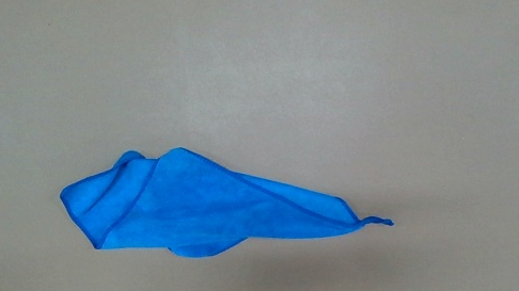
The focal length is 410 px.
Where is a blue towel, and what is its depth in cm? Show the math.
Pixel: (177, 201)
Edges: (62, 192), (389, 219)
Size in pixels = sqrt((389 - 62)^2 + (219 - 192)^2) = 328 px
True size ≈ 42.4 cm
Distance from the camera = focal length * true size / size in pixels = 410 * 42.4 / 328 = 53.0 cm
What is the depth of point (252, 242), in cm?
55.2
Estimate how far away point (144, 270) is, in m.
0.55
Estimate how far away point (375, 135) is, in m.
0.54
